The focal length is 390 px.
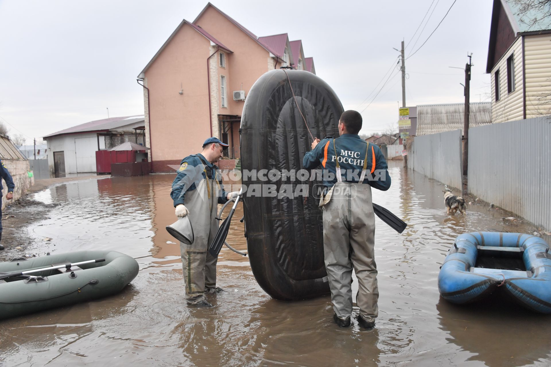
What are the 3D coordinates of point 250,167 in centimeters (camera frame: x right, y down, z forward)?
(-26, -17, 414)

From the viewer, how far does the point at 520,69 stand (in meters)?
15.5

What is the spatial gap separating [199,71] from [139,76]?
527cm

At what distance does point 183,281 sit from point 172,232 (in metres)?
1.70

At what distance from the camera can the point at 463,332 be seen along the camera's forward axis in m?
3.75

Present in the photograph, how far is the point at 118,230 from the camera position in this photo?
9.41m

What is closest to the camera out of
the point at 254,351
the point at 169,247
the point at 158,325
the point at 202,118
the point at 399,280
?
the point at 254,351

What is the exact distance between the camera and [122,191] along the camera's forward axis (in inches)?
742

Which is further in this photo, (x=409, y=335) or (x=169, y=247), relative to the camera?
(x=169, y=247)

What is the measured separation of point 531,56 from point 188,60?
22.2m

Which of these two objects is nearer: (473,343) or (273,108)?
(473,343)

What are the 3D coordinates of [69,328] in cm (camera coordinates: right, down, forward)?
(-215, 152, 409)

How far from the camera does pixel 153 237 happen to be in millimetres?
8516

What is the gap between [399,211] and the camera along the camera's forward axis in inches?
424

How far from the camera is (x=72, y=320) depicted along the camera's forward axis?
4.31 m

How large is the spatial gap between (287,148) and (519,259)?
11.1 ft

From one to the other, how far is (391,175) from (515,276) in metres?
19.7

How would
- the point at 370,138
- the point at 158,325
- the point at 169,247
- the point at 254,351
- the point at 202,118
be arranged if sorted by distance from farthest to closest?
the point at 370,138
the point at 202,118
the point at 169,247
the point at 158,325
the point at 254,351

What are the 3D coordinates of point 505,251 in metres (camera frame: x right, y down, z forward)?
(2.98, 0.88, 5.07)

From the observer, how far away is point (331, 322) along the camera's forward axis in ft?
13.0

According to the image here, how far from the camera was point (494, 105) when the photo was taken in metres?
19.5

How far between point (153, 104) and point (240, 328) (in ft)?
96.5

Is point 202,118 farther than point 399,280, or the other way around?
point 202,118
